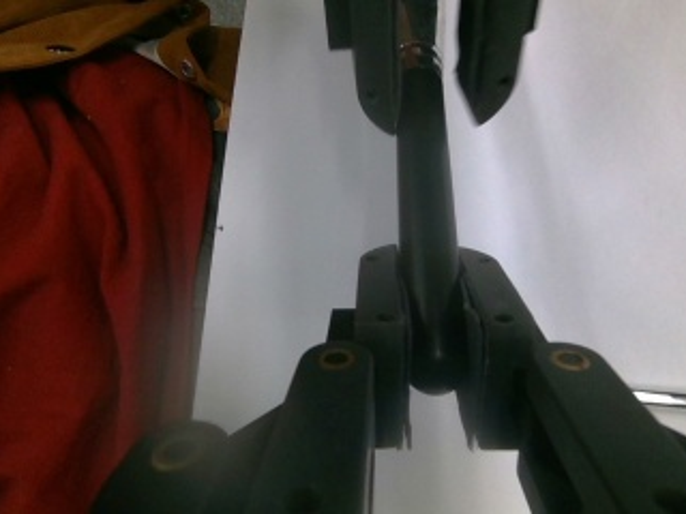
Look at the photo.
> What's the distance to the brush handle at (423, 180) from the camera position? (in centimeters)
The brush handle at (423, 180) sits about 8.9 centimeters away.
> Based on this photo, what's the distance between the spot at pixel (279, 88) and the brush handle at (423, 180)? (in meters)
Just about 0.132 meters.
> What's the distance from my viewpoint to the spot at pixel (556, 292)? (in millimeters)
Around 157 millimeters.
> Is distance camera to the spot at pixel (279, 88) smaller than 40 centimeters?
Yes.
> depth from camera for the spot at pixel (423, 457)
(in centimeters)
I'd estimate 15.6 centimeters.
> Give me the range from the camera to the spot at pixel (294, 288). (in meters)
The spot at pixel (294, 288) sits about 0.180 meters away.
